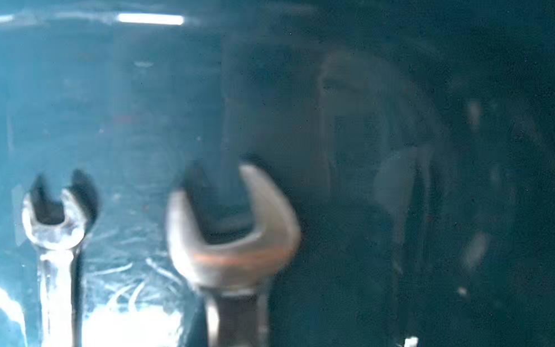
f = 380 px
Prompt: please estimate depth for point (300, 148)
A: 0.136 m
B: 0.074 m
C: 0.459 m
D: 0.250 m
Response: B

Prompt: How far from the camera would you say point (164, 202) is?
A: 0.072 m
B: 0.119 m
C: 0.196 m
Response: A

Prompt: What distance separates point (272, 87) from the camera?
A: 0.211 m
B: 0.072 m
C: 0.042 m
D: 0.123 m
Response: B

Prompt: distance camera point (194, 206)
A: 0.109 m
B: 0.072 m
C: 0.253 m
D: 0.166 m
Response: B

